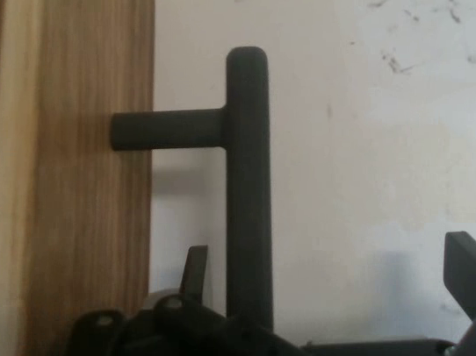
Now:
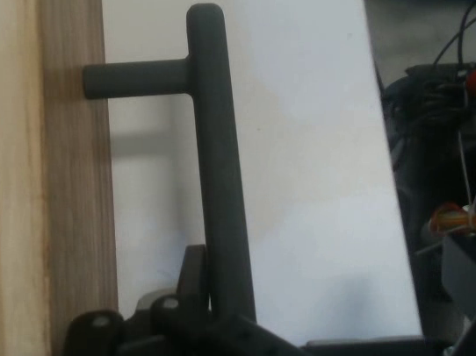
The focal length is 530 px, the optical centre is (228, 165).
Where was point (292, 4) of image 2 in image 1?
out of view
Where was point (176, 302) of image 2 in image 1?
on the gripper
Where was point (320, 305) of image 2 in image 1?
out of view
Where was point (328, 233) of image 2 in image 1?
out of view
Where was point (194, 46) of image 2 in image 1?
moved
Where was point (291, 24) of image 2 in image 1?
out of view
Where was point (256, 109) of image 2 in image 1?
out of view
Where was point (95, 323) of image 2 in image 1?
on the gripper
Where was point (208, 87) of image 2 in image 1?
moved
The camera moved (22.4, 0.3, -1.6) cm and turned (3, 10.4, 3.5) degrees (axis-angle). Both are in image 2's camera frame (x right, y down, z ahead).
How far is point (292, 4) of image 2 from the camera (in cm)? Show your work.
Match in image 1: out of view, so can't triangulate
Depth by eye ≈ 28.8 cm
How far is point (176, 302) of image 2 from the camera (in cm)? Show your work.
Match in image 1: it moves with the camera, so can't triangulate
Depth by eye ≈ 12.7 cm
